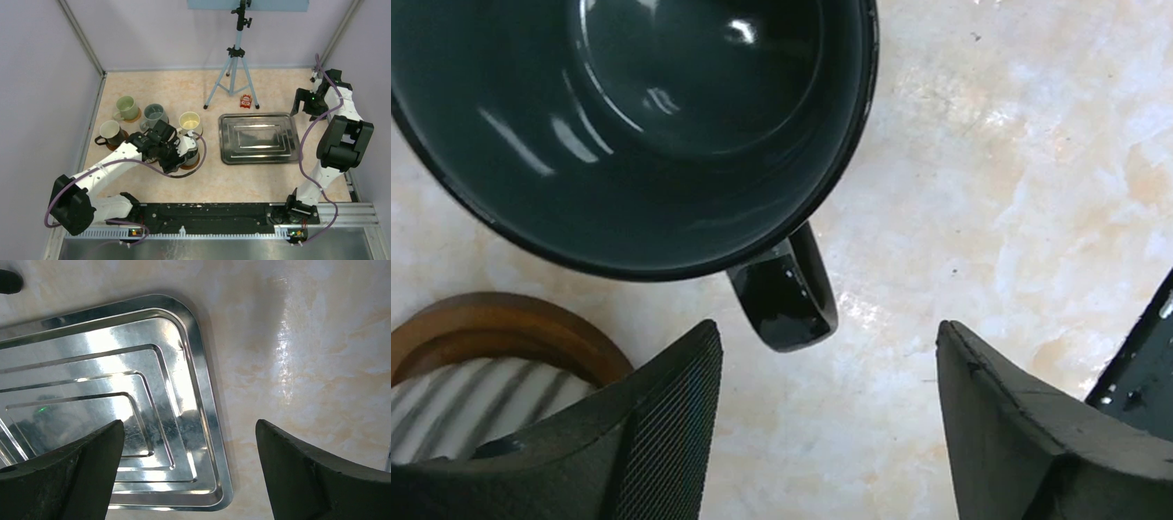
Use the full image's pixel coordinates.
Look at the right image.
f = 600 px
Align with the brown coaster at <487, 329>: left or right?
left
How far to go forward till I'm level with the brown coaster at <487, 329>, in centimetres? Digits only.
4.0
